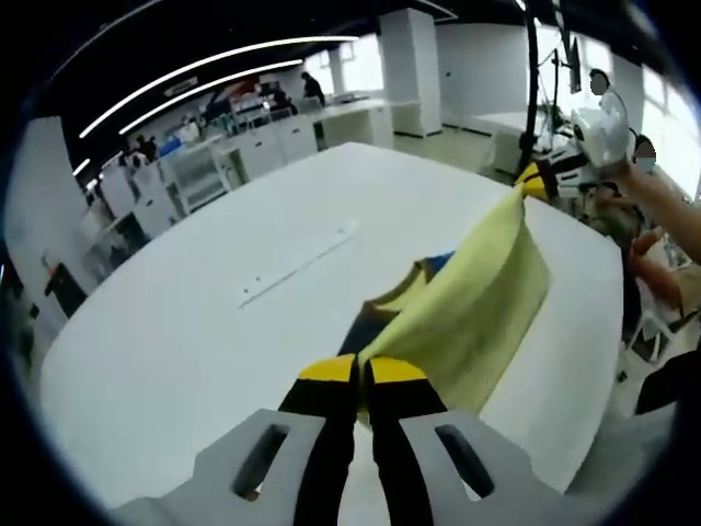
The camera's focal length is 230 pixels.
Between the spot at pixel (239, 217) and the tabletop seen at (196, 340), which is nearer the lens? tabletop seen at (196, 340)
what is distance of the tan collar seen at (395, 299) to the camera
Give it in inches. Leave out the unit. 13.4
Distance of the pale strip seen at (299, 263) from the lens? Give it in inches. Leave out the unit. 17.0
